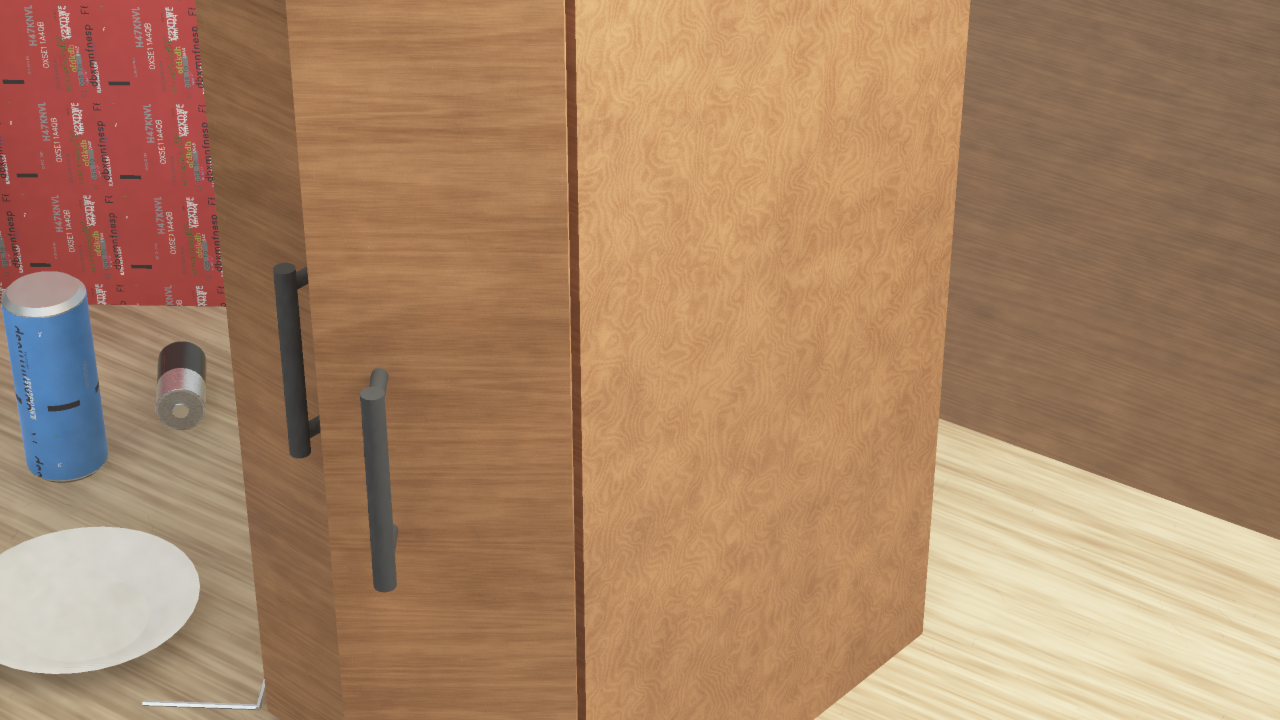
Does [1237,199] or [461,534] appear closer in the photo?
[461,534]

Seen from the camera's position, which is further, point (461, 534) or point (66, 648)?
point (66, 648)

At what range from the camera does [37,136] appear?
179.0 cm

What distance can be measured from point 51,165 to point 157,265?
0.342 feet

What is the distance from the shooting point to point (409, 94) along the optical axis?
1.09 meters

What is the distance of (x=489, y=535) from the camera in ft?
3.99

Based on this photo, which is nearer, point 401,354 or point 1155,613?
point 401,354

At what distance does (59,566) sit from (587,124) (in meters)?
0.62

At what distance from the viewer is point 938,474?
1.68 metres

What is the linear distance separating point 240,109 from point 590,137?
8.58 inches

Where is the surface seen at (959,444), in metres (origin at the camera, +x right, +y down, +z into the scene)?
(0.213, 0.056, 1.713)

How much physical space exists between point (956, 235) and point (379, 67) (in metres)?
2.64

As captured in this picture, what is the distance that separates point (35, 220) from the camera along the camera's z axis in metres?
1.83

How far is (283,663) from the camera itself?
1.45m

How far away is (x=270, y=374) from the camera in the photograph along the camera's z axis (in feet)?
4.37

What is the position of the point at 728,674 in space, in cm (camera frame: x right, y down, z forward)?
(4.8, 17.0, 138.4)

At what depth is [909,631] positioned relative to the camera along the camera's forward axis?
153.1 centimetres

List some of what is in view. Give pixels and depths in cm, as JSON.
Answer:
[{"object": "plate", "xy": [91, 598], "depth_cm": 156.7}, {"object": "hex key", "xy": [210, 705], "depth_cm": 148.6}]
